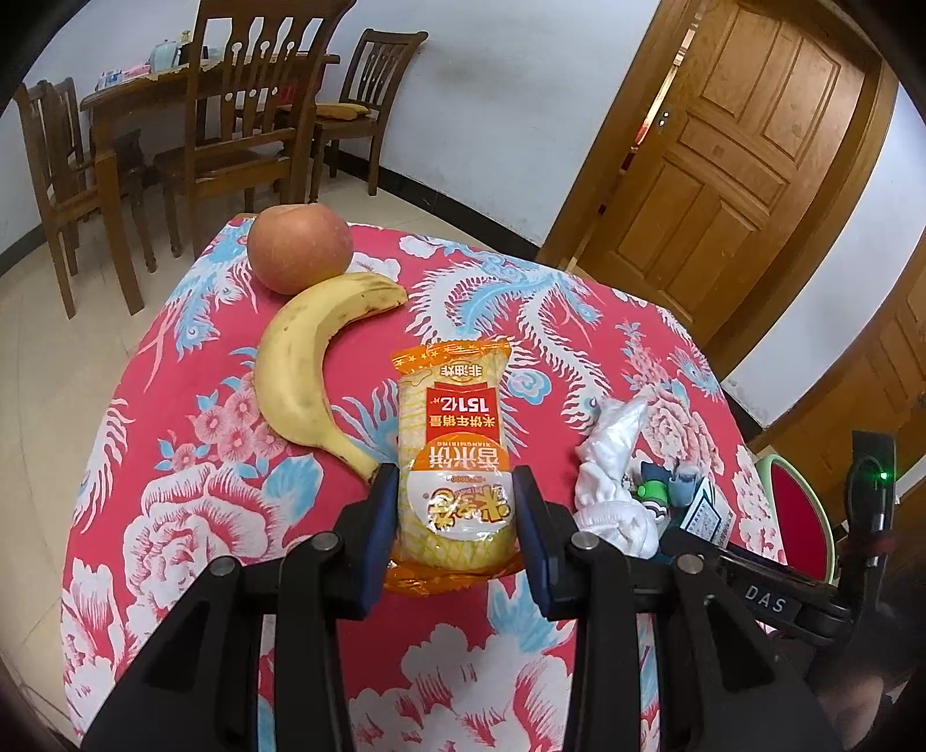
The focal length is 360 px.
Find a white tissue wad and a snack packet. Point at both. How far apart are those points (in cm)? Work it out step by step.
White tissue wad: pixel (609, 445), depth ≈ 20.4 cm
Snack packet: pixel (455, 539), depth ≈ 9.9 cm
Gap in the image plane ≈ 9.3 cm
Depth gap = 20.4 - 9.9 = 10.5 cm
Total distance = √(gap in the image plane² + depth gap²) = √(9.3² + 10.5²) = 14.0 cm
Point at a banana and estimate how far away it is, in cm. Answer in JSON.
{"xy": [294, 405], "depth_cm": 15.9}
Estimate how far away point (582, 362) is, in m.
0.29
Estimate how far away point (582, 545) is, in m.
0.07
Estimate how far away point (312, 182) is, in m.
1.29
